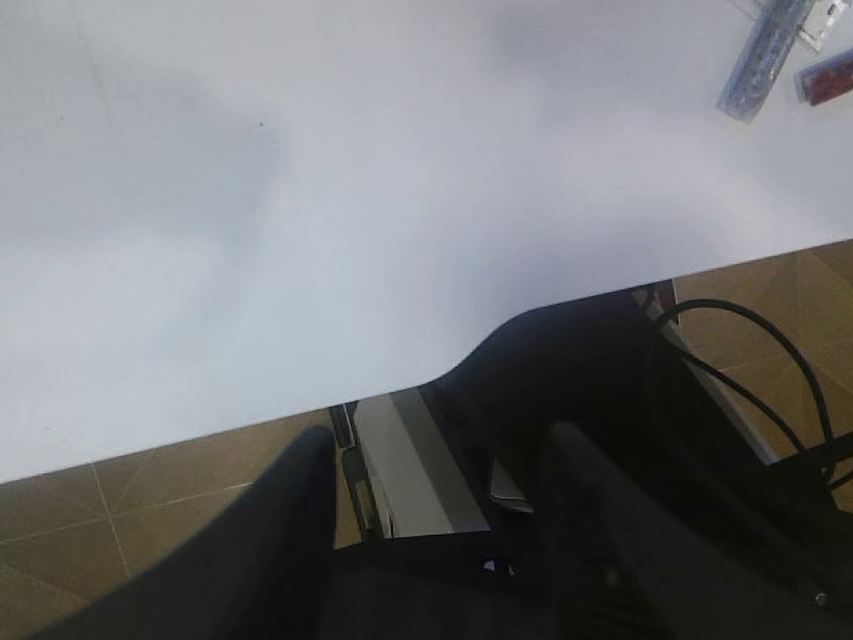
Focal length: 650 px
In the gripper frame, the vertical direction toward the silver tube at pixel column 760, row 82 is up.
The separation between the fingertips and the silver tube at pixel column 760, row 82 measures 266 mm.
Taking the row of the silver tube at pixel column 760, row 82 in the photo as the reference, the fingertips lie below it.
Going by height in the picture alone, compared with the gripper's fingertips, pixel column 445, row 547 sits lower.
